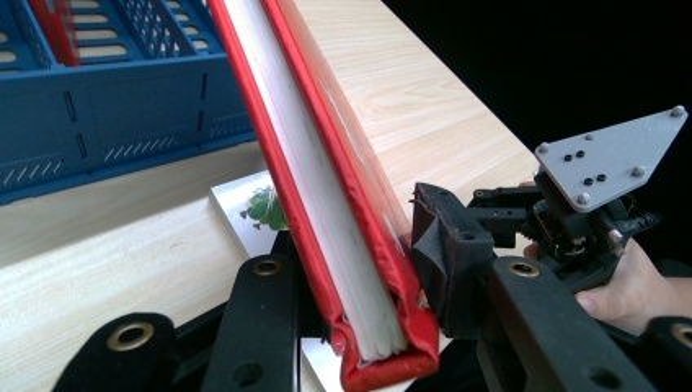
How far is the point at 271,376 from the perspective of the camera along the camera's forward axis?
0.048 metres

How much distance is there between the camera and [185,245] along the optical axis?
259 millimetres

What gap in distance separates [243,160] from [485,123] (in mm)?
369

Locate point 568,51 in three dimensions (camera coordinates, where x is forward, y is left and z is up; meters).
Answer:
(0.900, -0.572, 0.370)

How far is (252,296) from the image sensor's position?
0.066 m

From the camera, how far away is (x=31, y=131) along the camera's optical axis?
206mm

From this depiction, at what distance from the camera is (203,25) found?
1.313 ft

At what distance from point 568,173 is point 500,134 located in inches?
13.29

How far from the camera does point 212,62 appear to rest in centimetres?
24.5

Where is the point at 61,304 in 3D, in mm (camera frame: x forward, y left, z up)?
(212, 171, -65)

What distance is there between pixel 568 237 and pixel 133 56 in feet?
1.302

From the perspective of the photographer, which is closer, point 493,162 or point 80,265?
point 80,265

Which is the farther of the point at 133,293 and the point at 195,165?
the point at 195,165

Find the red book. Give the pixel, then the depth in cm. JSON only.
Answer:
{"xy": [327, 203], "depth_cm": 7.6}

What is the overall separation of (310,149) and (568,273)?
8.72 inches

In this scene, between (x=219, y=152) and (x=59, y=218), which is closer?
(x=59, y=218)

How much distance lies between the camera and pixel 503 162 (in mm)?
483

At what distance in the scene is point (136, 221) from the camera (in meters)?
0.256
